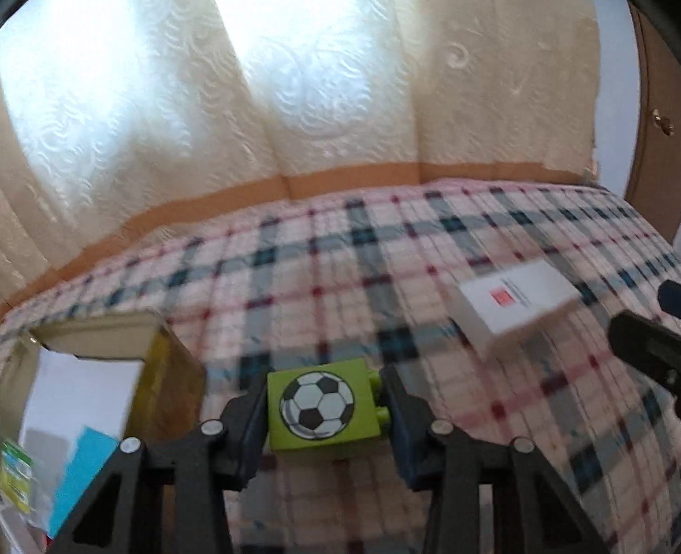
Input: Looking at this photo, what's the depth of the point at x=150, y=194? Use a full sentence.
Output: The estimated depth of the point at x=150, y=194 from the camera is 27.1 centimetres.
Input: Looking at this photo, what's the depth of the point at x=538, y=394? Use a full sentence.
Output: The estimated depth of the point at x=538, y=394 from the camera is 11.8 centimetres.
Input: Looking at this photo, what's the depth of the point at x=261, y=135? Use a full sentence.
Output: The estimated depth of the point at x=261, y=135 from the camera is 24.8 centimetres.
